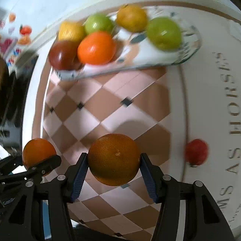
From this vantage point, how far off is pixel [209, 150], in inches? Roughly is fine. It's 5 in away.
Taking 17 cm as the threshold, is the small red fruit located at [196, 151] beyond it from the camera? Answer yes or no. No
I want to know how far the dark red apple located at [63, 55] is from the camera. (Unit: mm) 143 mm.
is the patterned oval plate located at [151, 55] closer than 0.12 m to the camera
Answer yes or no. No
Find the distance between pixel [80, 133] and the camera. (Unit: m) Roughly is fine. 0.18 m, roughly.
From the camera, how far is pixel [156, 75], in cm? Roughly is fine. Depth: 15 cm.
